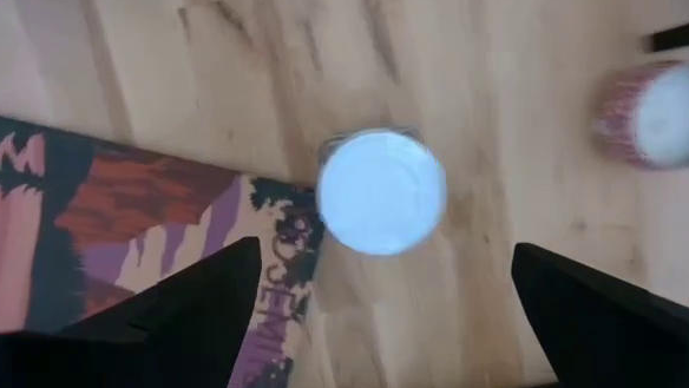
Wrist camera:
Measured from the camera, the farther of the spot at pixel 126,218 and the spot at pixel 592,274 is the spot at pixel 126,218.
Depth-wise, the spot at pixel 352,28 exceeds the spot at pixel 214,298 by 0.149 m.
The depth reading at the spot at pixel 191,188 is 0.241 m.
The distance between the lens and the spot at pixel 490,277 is 0.263 m.
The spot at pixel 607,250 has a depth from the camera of 0.259 m.
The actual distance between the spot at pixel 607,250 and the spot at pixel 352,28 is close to 0.228 m.
